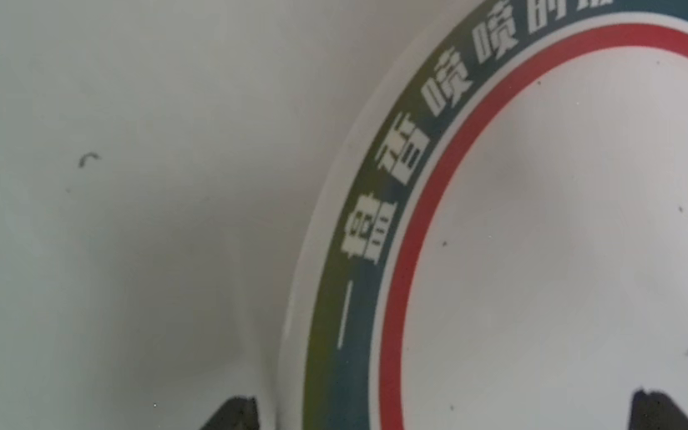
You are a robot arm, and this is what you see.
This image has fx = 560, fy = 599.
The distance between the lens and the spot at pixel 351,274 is 10.9 centimetres.
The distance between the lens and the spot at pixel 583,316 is 14.0 centimetres.
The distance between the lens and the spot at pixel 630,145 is 13.7 centimetres.
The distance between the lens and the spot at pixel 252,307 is 11.9 centimetres.
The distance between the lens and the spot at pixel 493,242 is 13.0 centimetres.
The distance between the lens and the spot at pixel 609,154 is 13.5 centimetres.
